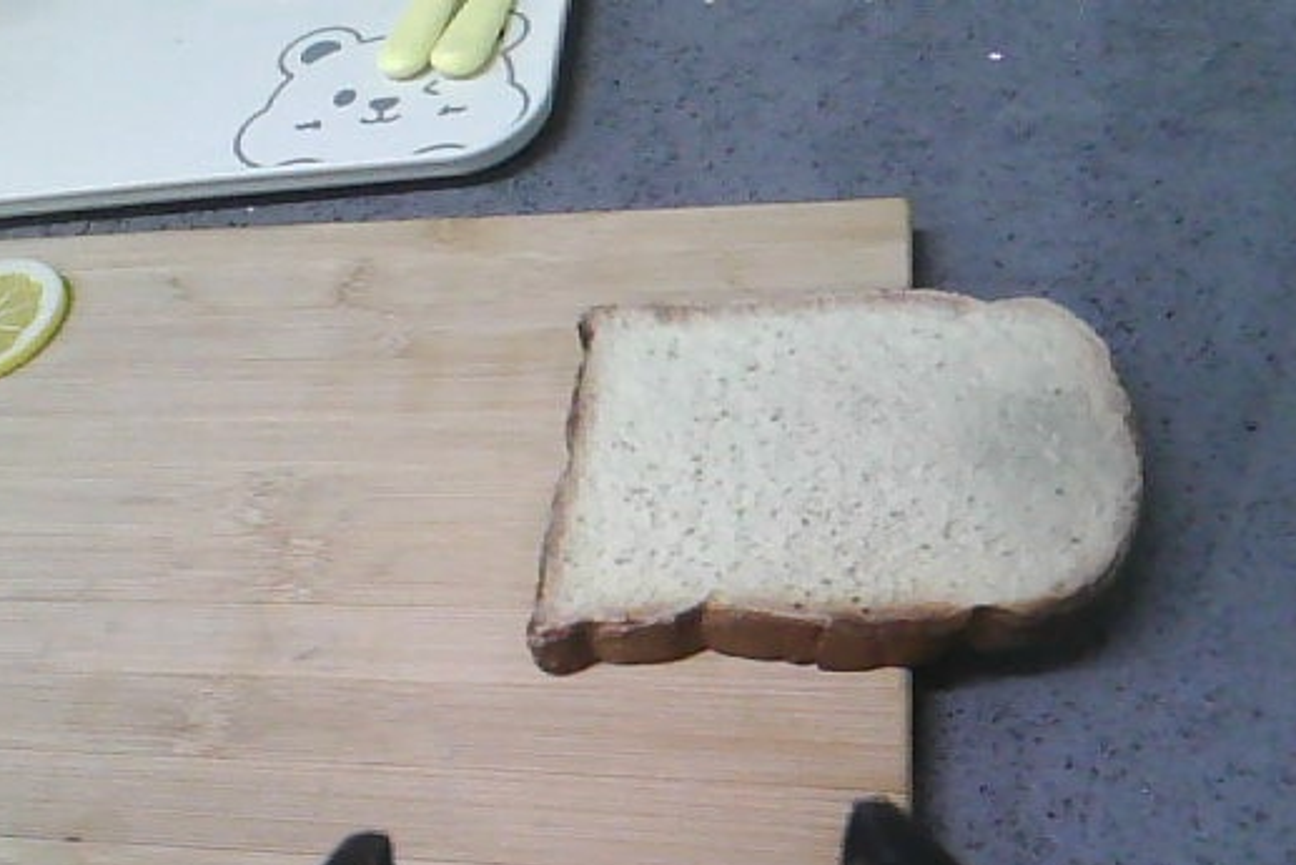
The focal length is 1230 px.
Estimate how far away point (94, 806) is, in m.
0.293
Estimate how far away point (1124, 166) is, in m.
0.385
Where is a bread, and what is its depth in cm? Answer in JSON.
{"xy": [846, 480], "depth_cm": 29.0}
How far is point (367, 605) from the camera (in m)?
0.314
